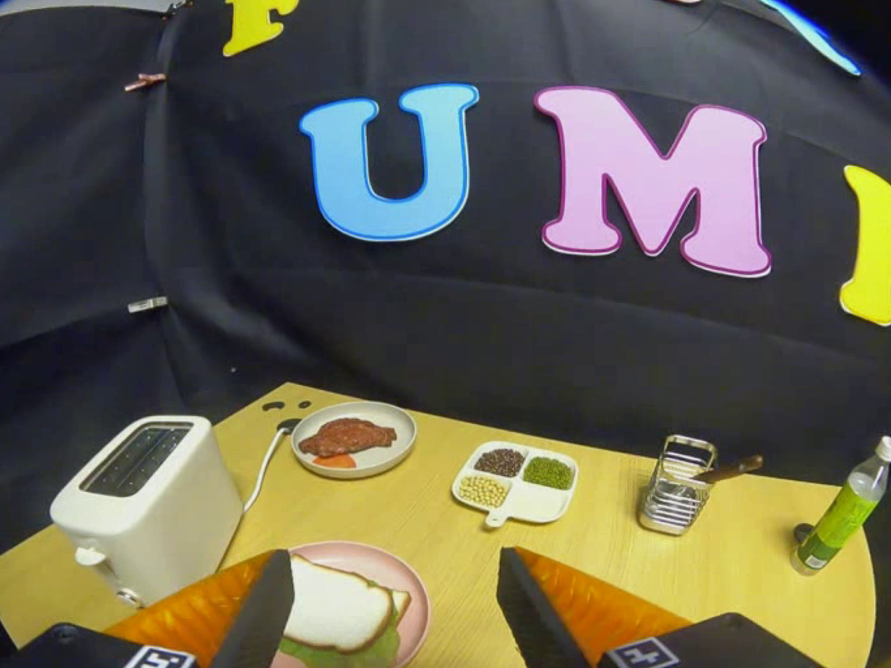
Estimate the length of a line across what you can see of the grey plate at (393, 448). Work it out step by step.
Physical span ≈ 19.6 cm
Edges: (291, 444), (415, 436)
Span in the image = sqrt((415 - 291)^2 + (444 - 436)^2) = 124 px
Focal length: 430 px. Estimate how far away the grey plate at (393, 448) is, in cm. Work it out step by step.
Distance = focal length * physical span / span in the image = 430 * 19.6 / 124 = 68.0 cm
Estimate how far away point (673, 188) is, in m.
0.410
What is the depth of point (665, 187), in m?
0.415
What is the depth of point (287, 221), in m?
0.741
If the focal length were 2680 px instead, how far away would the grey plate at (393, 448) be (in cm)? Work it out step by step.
Distance = focal length * physical span / span in the image = 2680 * 19.6 / 124 = 423.6 cm
